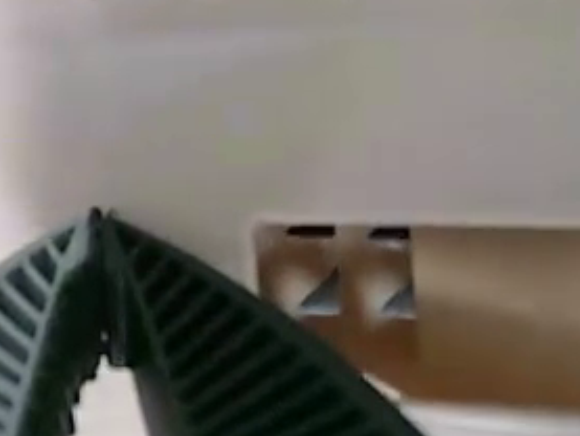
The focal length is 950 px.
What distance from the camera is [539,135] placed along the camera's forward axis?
4.36 inches

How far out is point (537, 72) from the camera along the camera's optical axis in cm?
10.8

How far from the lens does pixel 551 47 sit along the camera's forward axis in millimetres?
107

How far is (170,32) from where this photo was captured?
0.372 ft

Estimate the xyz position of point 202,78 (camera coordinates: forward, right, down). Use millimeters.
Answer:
(115, -11, -17)

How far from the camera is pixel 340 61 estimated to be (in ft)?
0.370

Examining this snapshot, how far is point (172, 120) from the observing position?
4.63 inches

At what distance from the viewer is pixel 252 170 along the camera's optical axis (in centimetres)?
11.8

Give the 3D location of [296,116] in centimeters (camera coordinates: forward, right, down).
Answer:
(11.6, 0.1, -1.2)

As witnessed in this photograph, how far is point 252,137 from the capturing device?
4.61 inches

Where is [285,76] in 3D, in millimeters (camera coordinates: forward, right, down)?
(114, 0, -17)

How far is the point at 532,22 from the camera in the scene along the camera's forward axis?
0.107 m

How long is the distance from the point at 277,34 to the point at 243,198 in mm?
21
